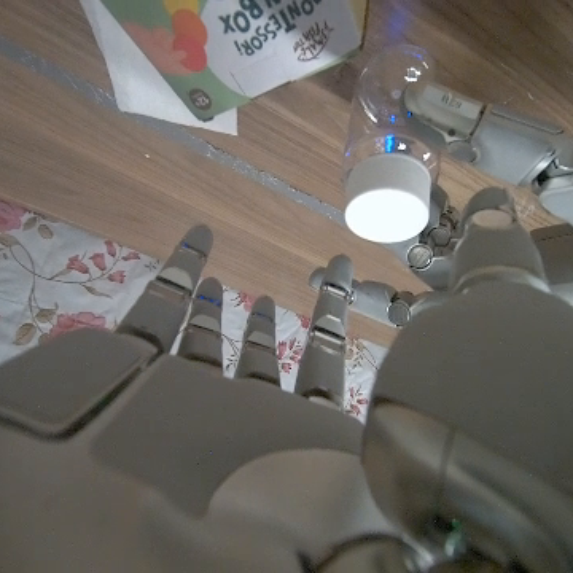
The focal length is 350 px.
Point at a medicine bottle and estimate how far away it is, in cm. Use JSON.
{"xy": [397, 99], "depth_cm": 15.6}
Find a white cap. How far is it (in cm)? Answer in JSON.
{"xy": [389, 204], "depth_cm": 15.4}
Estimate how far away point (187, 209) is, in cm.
42.7
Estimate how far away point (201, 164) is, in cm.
35.6
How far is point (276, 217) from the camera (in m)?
0.41
